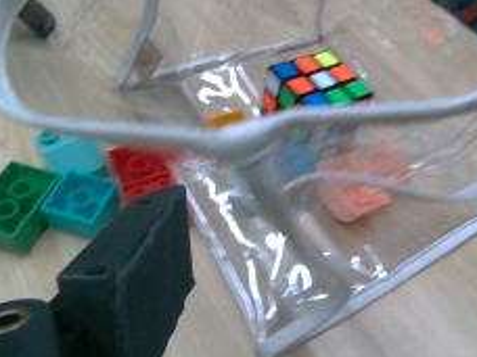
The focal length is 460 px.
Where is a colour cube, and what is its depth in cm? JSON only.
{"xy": [312, 80], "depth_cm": 31.9}
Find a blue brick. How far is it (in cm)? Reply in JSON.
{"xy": [70, 153], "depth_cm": 28.3}
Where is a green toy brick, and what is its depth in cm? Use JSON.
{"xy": [1, 220], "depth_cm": 25.0}
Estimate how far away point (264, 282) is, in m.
0.279
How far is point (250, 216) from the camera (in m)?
0.307
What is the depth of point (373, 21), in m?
0.494
